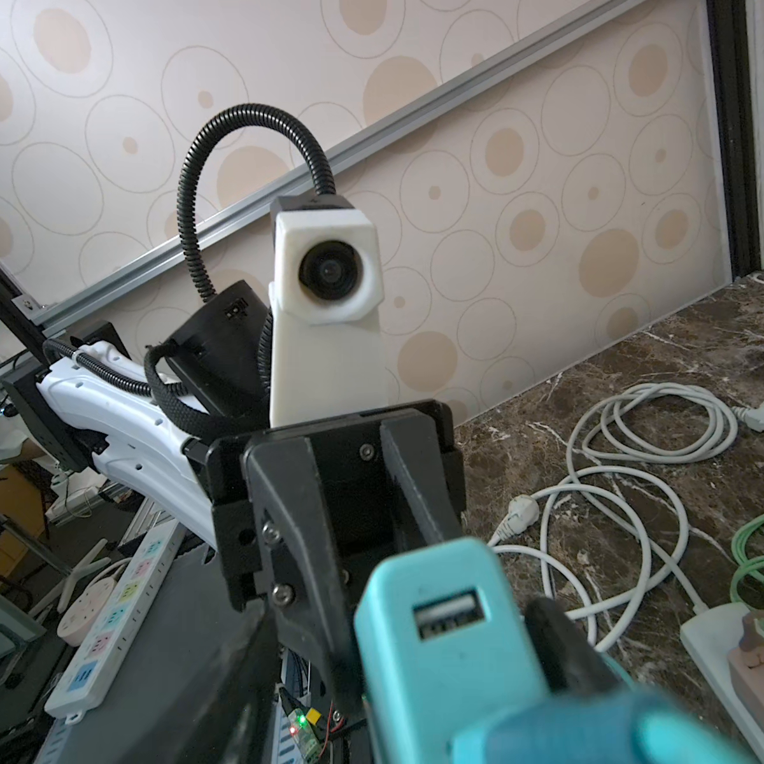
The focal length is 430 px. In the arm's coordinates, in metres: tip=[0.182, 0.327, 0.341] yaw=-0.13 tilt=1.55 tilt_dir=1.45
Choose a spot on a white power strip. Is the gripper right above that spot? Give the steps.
White power strip: pixel (714, 629)
Spot straight below the gripper: below the image
Gap right in the image ≈ 0.130 m
Gap up in the image ≈ 0.140 m
Image right, in the arm's axes = (cos(yaw), sin(yaw)) = (cos(-0.13), sin(-0.13)) = (0.992, -0.130)
Image up, in the arm's axes = (-sin(yaw), cos(yaw)) = (0.130, 0.992)
Move = gap right × image right + gap up × image up = 0.130 × (0.992, -0.130) + 0.140 × (0.130, 0.992) = (0.147, 0.122) m
New position = tip + move = (0.182, 0.327) + (0.147, 0.122) = (0.329, 0.449) m
Length of the move = √(0.147² + 0.122²) = 0.191 m
Lined up (within 0.02 m)? 0.191 ≥ 0.02, so no
